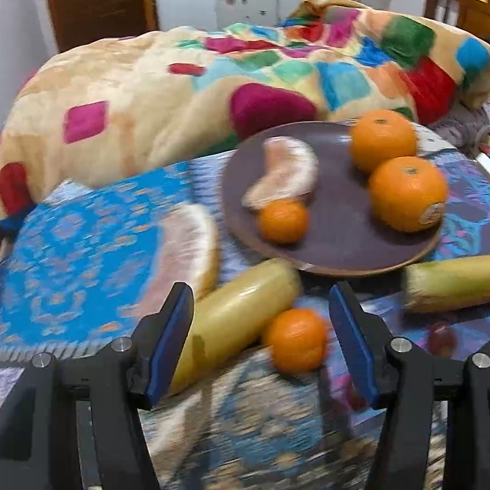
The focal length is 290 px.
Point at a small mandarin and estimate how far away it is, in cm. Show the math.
Position in the image: (283, 220)
Edge pixels: (257, 225), (308, 219)
Size in pixels = √((308 - 257)² + (225 - 219)²) = 51 px
Real size ≈ 3.4 cm
Depth = focal length × real size / size in pixels = 290 × 3.4 / 51 = 19.3 cm
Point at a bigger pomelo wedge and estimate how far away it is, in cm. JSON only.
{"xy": [186, 250], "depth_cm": 18.9}
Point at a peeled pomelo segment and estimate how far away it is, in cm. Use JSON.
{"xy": [285, 179], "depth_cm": 22.7}
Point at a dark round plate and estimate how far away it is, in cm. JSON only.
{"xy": [337, 236], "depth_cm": 21.0}
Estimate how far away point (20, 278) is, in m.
0.190
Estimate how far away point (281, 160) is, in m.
0.249
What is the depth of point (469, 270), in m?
0.148
